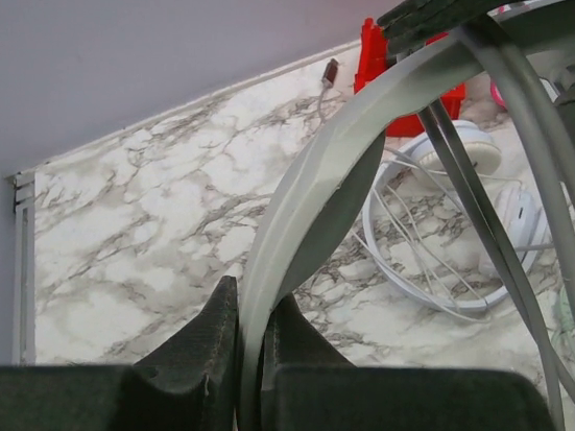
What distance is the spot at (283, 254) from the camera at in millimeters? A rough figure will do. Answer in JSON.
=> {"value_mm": 96}
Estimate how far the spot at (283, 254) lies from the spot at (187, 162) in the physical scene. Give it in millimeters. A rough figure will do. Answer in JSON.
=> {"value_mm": 551}
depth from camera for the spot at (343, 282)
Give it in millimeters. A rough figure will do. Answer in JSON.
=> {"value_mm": 489}
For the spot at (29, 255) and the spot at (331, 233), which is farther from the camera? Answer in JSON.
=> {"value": "spot at (29, 255)"}
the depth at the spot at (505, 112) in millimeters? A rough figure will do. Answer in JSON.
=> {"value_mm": 567}
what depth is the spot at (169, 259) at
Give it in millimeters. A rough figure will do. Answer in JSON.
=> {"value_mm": 545}
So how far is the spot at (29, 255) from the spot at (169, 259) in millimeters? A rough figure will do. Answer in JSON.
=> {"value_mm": 212}
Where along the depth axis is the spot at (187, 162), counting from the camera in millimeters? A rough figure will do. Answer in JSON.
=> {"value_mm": 623}
